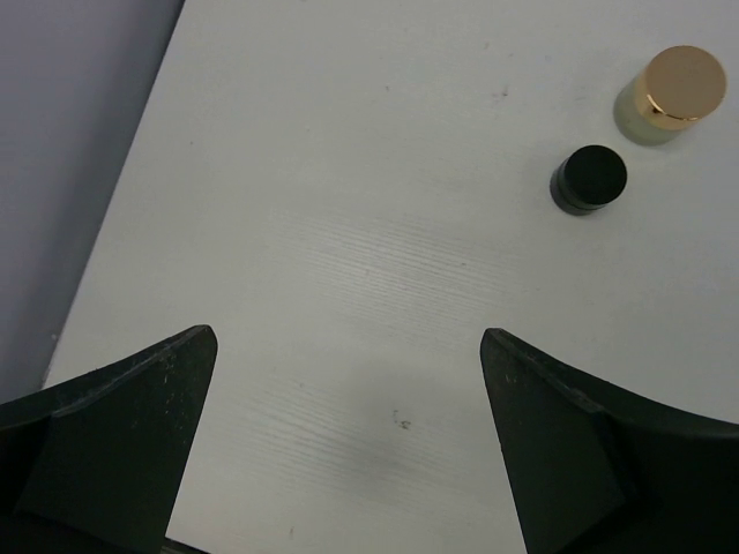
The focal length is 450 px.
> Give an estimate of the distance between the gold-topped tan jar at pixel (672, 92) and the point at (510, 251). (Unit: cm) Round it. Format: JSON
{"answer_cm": 15}
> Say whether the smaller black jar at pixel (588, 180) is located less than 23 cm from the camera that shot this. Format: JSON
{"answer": false}
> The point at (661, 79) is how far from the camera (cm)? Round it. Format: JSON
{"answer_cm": 31}
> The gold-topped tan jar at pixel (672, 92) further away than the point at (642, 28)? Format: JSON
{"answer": false}
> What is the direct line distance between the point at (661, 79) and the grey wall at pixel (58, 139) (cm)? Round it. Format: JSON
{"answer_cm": 44}
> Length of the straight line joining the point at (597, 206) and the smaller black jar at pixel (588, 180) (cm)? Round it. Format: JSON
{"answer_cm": 2}
